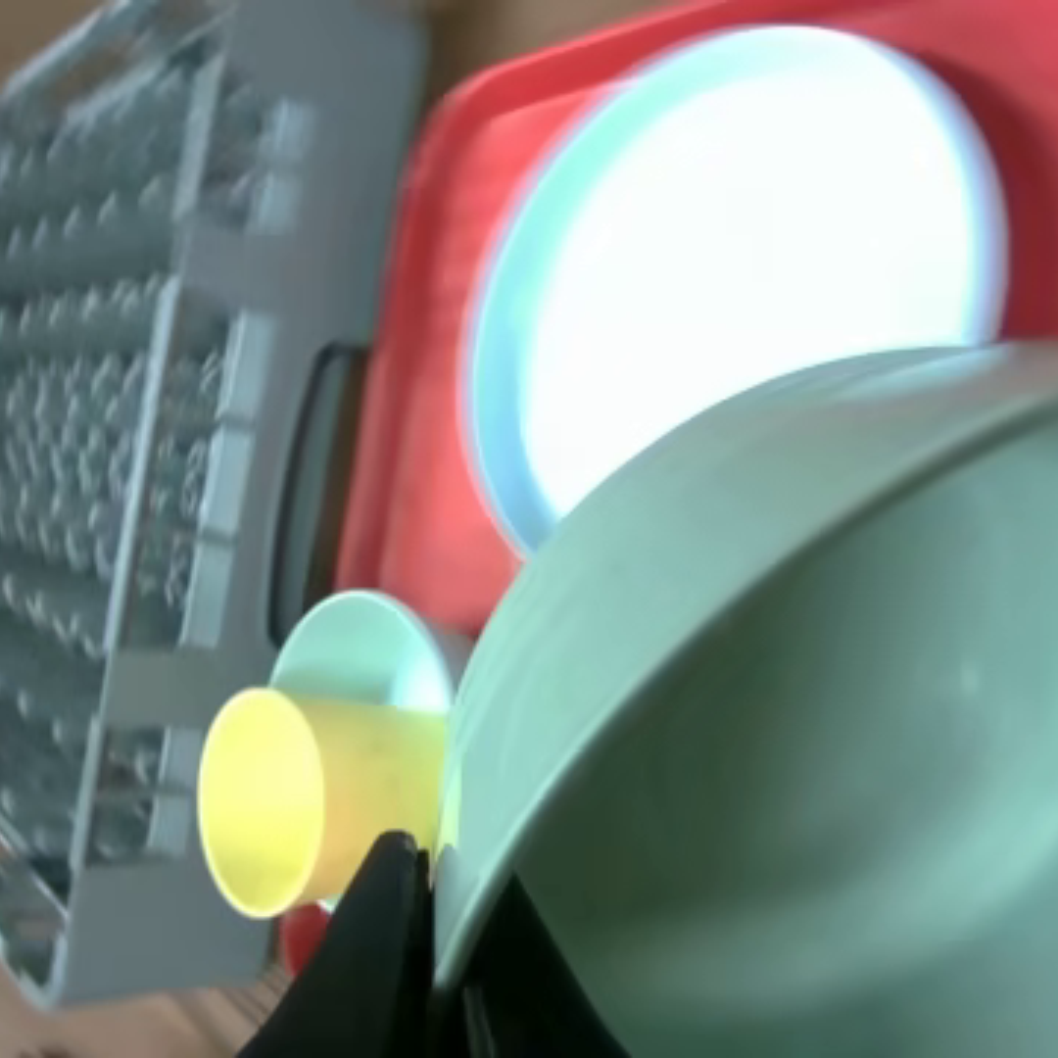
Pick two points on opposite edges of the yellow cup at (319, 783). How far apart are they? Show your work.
Actual size ≈ 6.3 cm
Edge pixels: (304, 901), (330, 700)
Size in pixels = √((330 - 304)² + (901 - 700)²) = 203 px
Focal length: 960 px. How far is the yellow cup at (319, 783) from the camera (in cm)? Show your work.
Distance from the camera = focal length × actual size / size in pixels = 960 × 6.3 / 203 = 29.8 cm
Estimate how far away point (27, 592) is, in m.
0.680
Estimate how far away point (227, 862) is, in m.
0.339
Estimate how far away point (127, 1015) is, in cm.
55.8
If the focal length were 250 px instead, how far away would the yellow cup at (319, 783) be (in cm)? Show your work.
Distance from the camera = focal length × actual size / size in pixels = 250 × 6.3 / 203 = 7.8 cm
